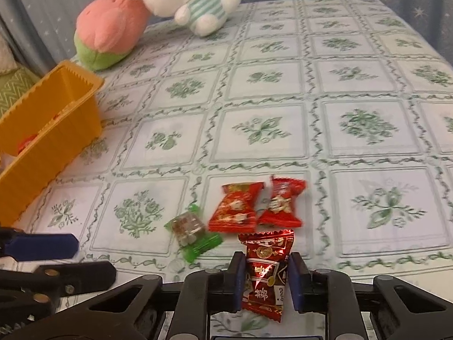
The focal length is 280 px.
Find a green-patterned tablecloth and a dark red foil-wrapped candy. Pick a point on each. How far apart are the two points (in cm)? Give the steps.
Green-patterned tablecloth: pixel (380, 126), depth: about 24.1 cm
Dark red foil-wrapped candy: pixel (265, 272), depth: about 13.3 cm
Difference in the image plane: about 14.4 cm
Depth difference = 24.1 - 13.3 = 10.8 cm
Straight-line distance = sqrt(difference in the image plane^2 + depth difference^2) = sqrt(14.4^2 + 10.8^2) = 18.0 cm
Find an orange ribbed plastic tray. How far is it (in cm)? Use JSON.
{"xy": [46, 141], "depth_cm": 23.2}
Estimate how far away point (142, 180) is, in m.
0.244
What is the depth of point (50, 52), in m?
0.926
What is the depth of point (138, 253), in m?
0.199
